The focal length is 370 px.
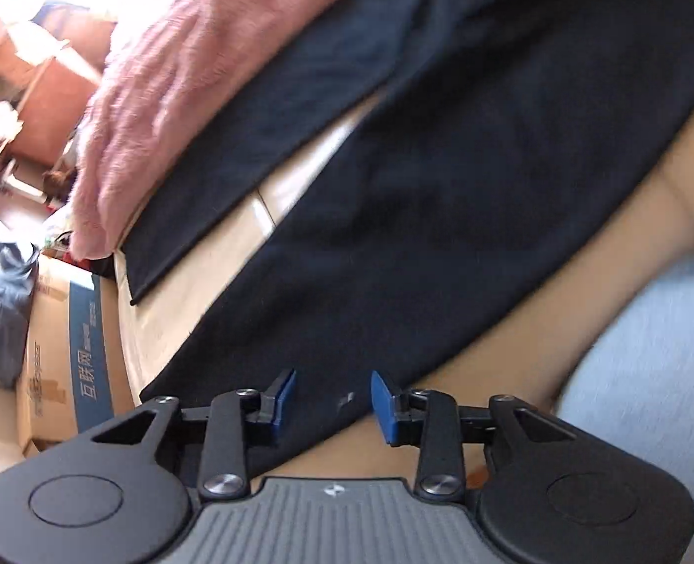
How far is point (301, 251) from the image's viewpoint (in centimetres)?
21.6

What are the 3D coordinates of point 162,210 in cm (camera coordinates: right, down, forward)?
(-18.6, -7.4, 33.7)

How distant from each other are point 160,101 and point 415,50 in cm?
29.3

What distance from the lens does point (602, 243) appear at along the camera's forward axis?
5.25 inches

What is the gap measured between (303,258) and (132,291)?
0.749 ft

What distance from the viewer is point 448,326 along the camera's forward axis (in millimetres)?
160

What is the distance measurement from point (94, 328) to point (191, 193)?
3.210 ft

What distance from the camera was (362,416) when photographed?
170mm

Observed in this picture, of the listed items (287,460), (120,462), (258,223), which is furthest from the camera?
(258,223)

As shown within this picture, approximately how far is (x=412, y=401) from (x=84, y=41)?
231.3 cm

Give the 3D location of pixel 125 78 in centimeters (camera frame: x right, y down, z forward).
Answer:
(-32.0, -30.1, 40.7)

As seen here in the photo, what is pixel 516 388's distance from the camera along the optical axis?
139 millimetres

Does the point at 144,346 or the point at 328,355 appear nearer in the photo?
the point at 328,355

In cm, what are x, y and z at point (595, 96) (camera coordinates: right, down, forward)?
(13.4, -9.9, 14.6)

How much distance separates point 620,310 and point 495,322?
57 millimetres

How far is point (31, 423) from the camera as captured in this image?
61.6 cm

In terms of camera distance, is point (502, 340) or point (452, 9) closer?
point (502, 340)

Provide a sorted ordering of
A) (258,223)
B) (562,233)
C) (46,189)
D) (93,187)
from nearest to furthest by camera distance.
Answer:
1. (562,233)
2. (258,223)
3. (93,187)
4. (46,189)

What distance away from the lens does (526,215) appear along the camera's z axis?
0.509 feet

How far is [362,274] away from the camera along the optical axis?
7.59 inches

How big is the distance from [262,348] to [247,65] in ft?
0.968

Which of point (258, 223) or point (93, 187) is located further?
point (93, 187)

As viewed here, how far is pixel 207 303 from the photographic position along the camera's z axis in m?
0.257
